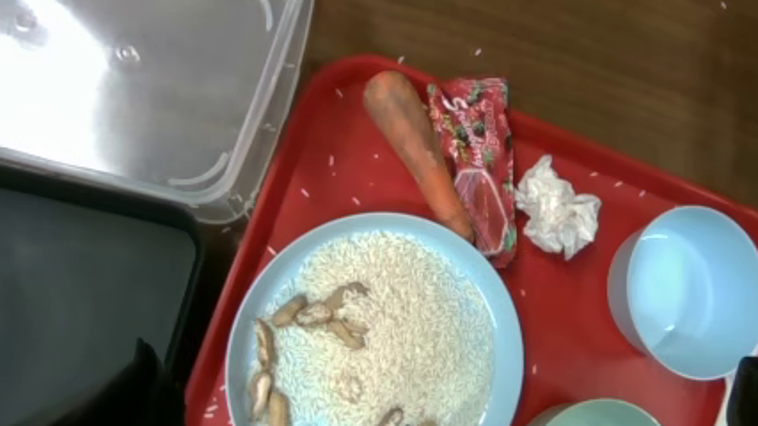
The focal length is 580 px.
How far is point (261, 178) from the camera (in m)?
0.36
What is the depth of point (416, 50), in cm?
42.0
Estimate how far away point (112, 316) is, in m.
0.33
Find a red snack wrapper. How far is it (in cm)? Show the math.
Position in the image: (467, 102)
Endpoints: (466, 81), (481, 251)
Size in pixels = √((481 − 466)² + (251 − 81)²) = 171 px
Actual size ≈ 11.8 cm
Depth = focal length × actual size / size in pixels = 580 × 11.8 / 171 = 40.0 cm
